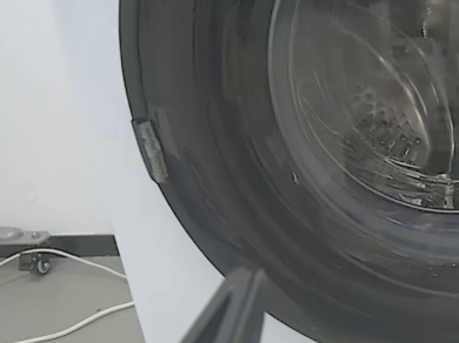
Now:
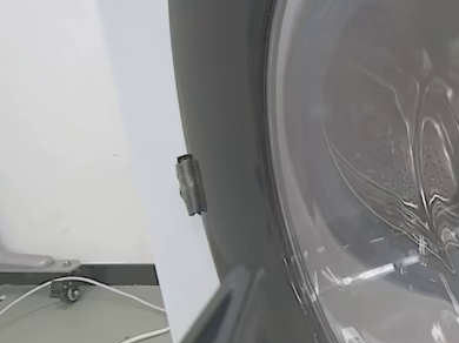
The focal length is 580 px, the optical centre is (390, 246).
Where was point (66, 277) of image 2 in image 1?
[35, 249]
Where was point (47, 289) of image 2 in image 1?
[16, 262]
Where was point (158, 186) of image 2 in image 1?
[118, 151]
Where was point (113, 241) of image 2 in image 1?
[81, 209]
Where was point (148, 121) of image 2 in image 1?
[99, 79]
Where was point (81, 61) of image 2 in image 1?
[41, 23]
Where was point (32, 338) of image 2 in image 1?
[1, 312]
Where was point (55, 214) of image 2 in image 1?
[21, 184]
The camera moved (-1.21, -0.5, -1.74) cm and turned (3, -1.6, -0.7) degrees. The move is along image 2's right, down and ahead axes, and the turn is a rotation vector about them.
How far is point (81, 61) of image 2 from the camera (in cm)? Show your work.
Match in image 1: (41, 23)
Lens distortion: too large to triangulate
Depth by eye: about 103.9 cm
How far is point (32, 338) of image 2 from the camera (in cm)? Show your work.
Match in image 1: (1, 312)
Lens distortion: too large to triangulate
Depth by eye: about 109.0 cm
